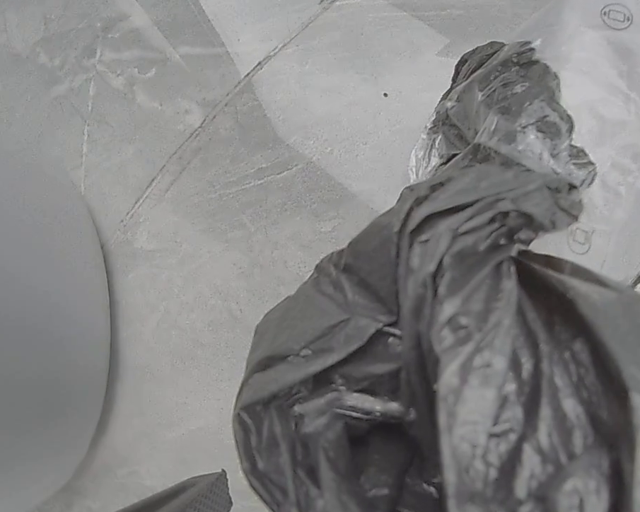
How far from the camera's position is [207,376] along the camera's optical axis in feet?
0.470

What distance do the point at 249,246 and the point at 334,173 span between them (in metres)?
0.044

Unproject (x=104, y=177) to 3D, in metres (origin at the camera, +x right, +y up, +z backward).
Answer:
(-0.104, 0.038, -0.167)

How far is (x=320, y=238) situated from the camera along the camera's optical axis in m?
0.144

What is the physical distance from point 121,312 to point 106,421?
0.164 ft

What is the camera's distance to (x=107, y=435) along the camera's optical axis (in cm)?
14.8

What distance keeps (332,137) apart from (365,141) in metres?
0.014

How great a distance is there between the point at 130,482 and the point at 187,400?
0.171 ft

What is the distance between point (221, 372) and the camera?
14.2 cm

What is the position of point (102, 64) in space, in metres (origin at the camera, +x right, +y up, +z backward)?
(-0.116, 0.100, -0.173)

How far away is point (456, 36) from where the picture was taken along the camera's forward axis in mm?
150

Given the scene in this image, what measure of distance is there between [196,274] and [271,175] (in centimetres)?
5.0

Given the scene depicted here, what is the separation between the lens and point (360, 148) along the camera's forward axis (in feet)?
0.483

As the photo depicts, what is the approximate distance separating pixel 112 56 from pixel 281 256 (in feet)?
0.472

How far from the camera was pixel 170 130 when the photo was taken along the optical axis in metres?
0.164

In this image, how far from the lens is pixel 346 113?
0.495 ft

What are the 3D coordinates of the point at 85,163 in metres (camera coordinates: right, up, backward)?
(-0.117, 0.046, -0.170)

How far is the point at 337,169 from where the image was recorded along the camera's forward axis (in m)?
0.147
